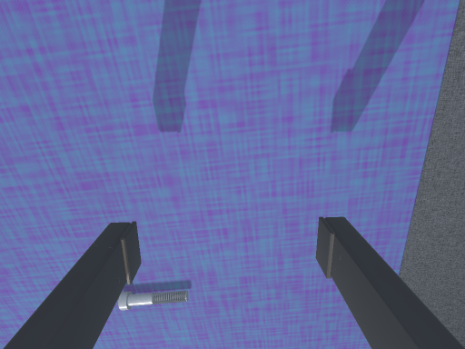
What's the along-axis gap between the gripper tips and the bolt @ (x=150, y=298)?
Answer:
About 2.3 in
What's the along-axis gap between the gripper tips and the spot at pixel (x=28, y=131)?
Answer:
About 1.7 in
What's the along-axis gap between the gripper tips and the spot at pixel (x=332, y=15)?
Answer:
About 1.2 in
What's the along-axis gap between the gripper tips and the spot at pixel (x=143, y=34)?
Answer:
About 1.3 in
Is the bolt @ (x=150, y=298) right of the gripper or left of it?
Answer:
Left
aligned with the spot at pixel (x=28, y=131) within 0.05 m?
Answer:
No
